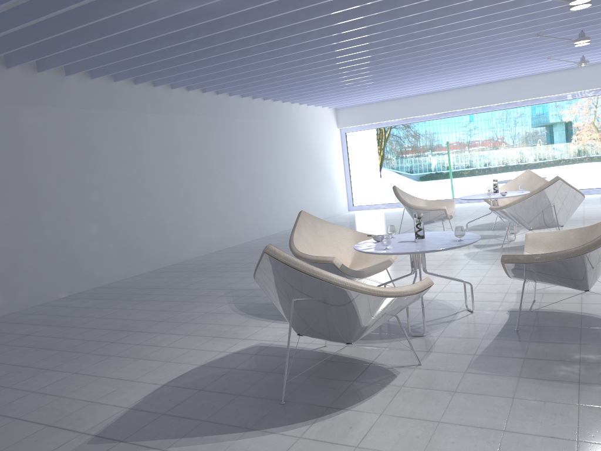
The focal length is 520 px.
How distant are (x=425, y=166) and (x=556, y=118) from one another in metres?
3.15

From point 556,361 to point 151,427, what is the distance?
1978 mm

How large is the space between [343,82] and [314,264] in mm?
5796

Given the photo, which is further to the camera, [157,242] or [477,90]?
[477,90]

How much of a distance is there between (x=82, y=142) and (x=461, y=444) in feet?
18.1

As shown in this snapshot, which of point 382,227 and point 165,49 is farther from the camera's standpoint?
point 382,227

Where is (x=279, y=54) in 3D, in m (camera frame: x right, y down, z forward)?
(-0.25, -2.03, 6.16)

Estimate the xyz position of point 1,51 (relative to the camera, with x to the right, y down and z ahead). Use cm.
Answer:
(-274, -160, 478)

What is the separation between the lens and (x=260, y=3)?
4.22 m

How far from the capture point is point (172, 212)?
24.1ft

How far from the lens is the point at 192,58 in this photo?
5908mm

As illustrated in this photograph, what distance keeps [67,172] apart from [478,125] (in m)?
9.77

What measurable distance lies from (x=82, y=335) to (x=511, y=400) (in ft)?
10.5

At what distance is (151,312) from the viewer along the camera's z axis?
457cm

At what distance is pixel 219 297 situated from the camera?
487cm

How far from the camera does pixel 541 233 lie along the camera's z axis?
362 centimetres

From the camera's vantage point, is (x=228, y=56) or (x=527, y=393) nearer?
(x=527, y=393)

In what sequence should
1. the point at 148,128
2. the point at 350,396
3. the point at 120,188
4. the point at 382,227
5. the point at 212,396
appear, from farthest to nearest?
the point at 382,227, the point at 148,128, the point at 120,188, the point at 212,396, the point at 350,396

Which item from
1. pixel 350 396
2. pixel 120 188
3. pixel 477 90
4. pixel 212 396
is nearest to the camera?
pixel 350 396

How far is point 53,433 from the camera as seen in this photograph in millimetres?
2417

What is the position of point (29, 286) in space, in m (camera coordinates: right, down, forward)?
(-2.83, 0.63, 5.43)

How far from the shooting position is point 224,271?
247 inches

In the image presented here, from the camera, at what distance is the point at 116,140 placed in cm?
653
